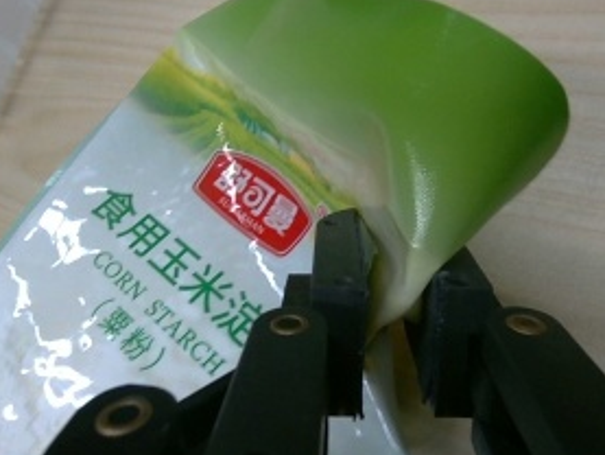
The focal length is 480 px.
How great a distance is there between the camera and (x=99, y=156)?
12.5 centimetres

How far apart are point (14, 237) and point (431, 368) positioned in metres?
0.114

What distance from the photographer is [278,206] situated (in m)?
0.110

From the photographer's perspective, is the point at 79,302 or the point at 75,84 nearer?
the point at 79,302

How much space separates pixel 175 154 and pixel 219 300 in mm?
40

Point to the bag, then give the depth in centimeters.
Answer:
(204,230), 11.8 centimeters

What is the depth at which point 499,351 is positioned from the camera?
66 mm

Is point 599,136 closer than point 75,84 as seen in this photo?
Yes

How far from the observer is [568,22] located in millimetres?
130

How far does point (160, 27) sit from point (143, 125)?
88 mm

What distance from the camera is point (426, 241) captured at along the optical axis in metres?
0.083

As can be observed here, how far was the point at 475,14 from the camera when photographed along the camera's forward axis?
0.143 meters

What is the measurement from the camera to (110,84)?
19.8 centimetres

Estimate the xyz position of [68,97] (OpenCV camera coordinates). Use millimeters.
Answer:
(-98, -55, 205)

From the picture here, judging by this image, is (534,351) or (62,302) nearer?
(534,351)

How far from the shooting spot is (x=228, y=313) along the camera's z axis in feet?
0.339

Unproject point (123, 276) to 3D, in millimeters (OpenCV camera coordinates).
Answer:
(-45, 12, 124)

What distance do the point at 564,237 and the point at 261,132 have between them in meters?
0.083
